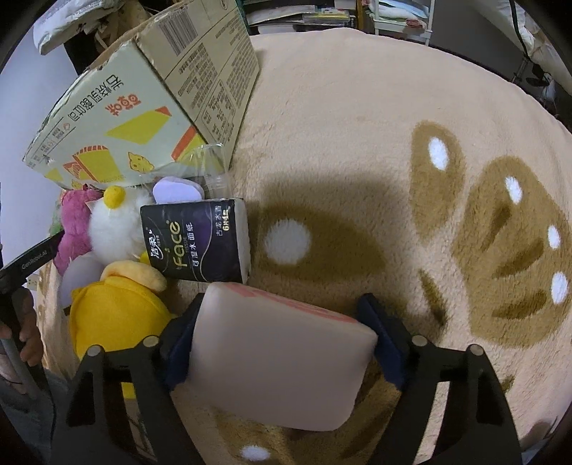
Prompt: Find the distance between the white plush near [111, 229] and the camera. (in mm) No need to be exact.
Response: 107mm.

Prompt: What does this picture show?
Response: A black gripper is closed around a pale pink pack above a beige and brown patterned blanket, with plush toys, a dark pack and a printed box nearby.

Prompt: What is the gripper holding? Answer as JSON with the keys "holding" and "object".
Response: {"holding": true, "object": "pale pink pack"}

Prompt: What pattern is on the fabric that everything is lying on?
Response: It has large brown shapes with white spots on a beige background.

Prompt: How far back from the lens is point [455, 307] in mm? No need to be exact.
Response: 92mm.

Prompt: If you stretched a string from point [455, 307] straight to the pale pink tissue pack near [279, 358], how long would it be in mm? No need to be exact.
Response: 99mm.

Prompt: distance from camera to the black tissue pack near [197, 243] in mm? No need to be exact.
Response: 111mm.

